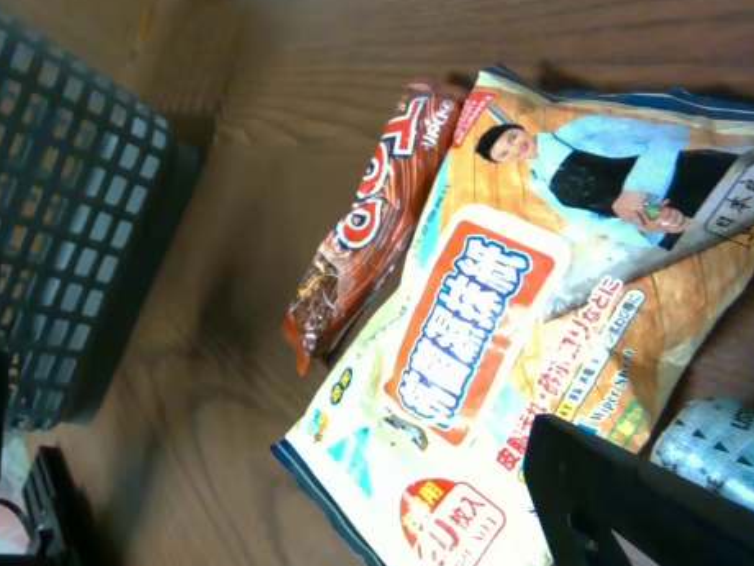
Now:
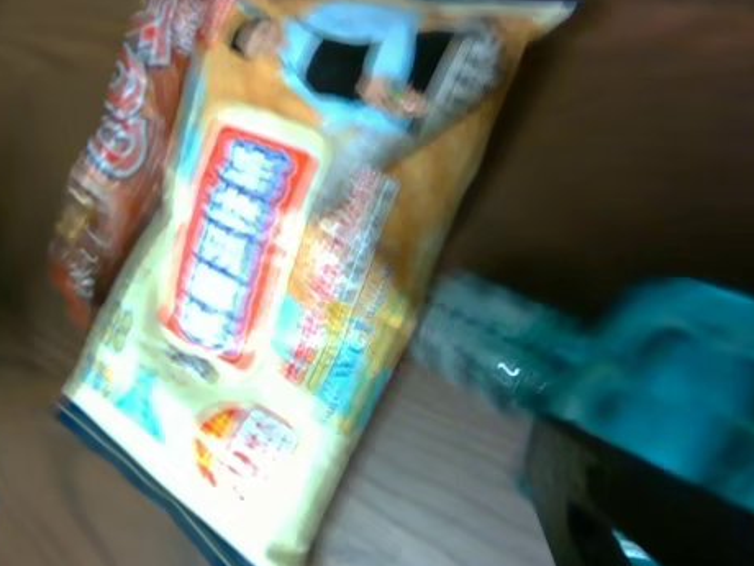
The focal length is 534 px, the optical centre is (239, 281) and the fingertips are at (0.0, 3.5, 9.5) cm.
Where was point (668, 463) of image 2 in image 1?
out of view
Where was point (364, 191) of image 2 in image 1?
[603, 296]
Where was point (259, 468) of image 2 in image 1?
[460, 541]
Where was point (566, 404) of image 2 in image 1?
out of view
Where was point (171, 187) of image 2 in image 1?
[400, 265]
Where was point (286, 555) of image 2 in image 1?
out of view
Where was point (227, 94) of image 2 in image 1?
[468, 191]
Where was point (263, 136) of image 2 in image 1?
[501, 234]
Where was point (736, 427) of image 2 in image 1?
out of view
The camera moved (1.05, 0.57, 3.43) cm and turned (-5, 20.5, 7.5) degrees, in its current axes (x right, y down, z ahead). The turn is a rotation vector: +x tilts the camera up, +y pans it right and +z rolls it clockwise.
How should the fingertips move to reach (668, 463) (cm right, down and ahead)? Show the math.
Same point in image 1: out of view, so can't triangulate
Estimated depth ≈ 11.7 cm
Right of the camera ≈ 9.5 cm
Down from the camera ≈ 4.1 cm
Offset = (right, down, depth) - fingertips = (9.5, 4.1, 11.7) - (0.0, 3.5, 9.5) = (9.5, 0.6, 2.2) cm
Between the fingers? no
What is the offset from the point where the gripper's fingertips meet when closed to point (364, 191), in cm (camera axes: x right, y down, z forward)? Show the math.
Same point in image 1: (603, 296)
Lens distortion: small
Without the rotation = (603, 296) rotated by (5, -20.5, -7.5) degrees = (368, 221)
Disparity in y = 221 - 191 = 30 px
Pixels from centre = 221 - 281 = -60 px
Depth = (focal length × move down - pixels from centre × move ahead) / disparity = (534 × 0.57 - (-60) × 3.43) / 30 = (304.38 - (-205.8)) / 30 = 510.18 / 30 = 17.0 cm
Right of the camera = (x - centre x) × depth / focal length = (364 - 239) × 17.0 / 534 = 4.0 cm
Down from the camera = (y - centre y) × depth / focal length = (191 - 281) × 17.0 / 534 = -2.9 cm
Offset = (right, down, depth) - fingertips = (4.0, -2.9, 17.0) - (0.0, 3.5, 9.5) = (4.0, -6.4, 7.5) cm
Between the fingers? no
